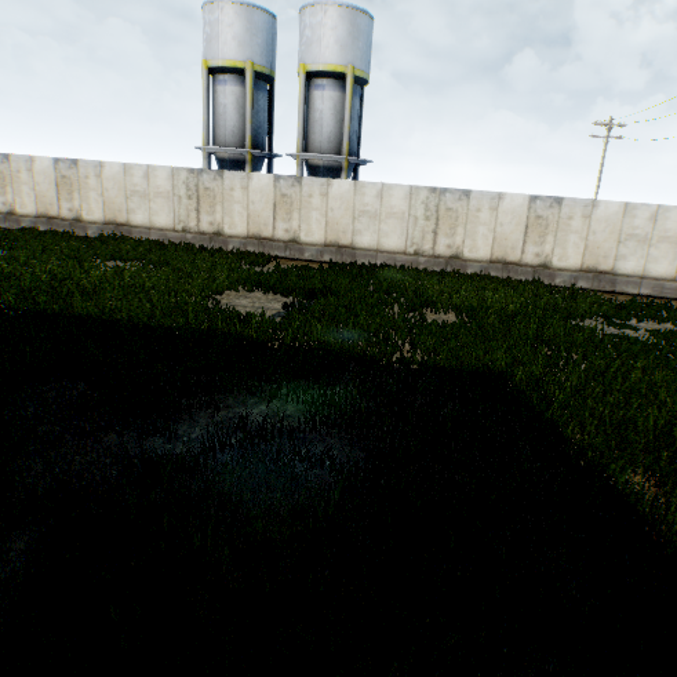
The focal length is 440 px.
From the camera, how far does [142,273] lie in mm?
14055

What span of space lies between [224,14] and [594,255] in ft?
74.1

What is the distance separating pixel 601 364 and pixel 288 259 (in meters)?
14.9

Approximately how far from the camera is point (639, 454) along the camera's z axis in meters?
5.91

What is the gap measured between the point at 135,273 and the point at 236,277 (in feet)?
9.85

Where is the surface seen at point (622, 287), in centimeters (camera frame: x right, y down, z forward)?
(1175, -210, 1727)

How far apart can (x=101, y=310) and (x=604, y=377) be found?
412 inches

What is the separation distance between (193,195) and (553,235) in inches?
632

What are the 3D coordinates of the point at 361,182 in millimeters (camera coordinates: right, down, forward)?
(1013, -6730, 18493)

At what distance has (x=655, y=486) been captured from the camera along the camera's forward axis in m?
5.62

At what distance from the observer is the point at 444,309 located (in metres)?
13.7

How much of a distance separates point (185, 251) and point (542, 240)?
15.0m

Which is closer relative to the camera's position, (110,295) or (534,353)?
(534,353)

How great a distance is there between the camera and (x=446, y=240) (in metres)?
18.4

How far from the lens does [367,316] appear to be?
10868 millimetres

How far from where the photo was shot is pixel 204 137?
25.5 m

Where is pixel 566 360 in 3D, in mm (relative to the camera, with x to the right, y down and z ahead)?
(4794, 461, 9014)

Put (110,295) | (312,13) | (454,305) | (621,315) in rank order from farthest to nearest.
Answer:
(312,13) → (621,315) → (454,305) → (110,295)

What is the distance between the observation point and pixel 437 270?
1847 centimetres

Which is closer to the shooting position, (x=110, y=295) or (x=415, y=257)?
(x=110, y=295)

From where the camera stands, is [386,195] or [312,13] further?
[312,13]

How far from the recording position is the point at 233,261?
17.0 meters

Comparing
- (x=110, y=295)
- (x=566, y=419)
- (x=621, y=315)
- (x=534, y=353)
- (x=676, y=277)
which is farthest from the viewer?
(x=676, y=277)
